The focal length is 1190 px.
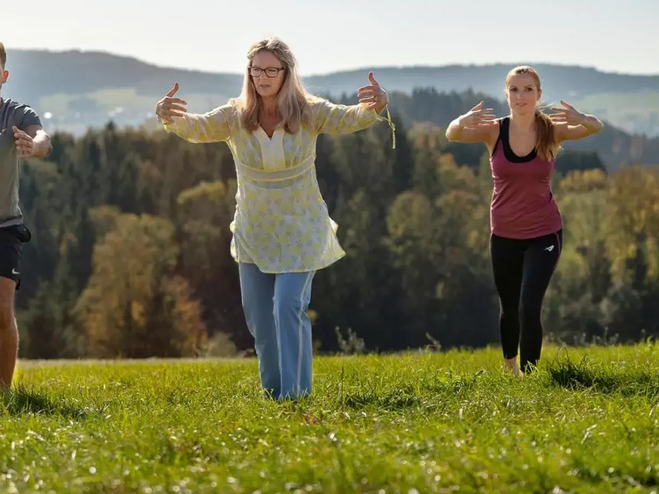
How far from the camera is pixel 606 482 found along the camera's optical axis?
18.1ft

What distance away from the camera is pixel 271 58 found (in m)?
8.83

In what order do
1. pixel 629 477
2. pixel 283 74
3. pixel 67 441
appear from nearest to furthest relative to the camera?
pixel 629 477
pixel 67 441
pixel 283 74

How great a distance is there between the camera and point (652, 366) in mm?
9939

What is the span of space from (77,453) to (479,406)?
2727 mm

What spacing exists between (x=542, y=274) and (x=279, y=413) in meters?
3.14

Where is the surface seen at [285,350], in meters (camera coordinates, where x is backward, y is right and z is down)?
(-8.81, -0.33, 0.77)

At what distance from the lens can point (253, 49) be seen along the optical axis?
8.88m

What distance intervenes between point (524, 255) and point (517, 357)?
0.92 m

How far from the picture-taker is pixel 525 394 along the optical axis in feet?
27.2

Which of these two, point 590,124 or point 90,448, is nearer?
point 90,448

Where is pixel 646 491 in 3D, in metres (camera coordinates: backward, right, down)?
(-5.44, 1.44, 1.12)

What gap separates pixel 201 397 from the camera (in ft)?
28.6

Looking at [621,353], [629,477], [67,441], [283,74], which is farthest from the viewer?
[621,353]

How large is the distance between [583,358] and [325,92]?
3.05m

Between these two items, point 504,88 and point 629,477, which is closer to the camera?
point 629,477

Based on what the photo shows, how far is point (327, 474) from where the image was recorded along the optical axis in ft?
18.0

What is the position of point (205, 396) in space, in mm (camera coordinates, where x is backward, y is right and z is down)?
(-8816, -921, 1107)

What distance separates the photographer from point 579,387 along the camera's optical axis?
8586mm

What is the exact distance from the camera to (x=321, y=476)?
18.0ft

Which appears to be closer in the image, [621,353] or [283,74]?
[283,74]

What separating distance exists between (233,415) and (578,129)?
402 cm

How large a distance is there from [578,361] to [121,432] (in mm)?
4640
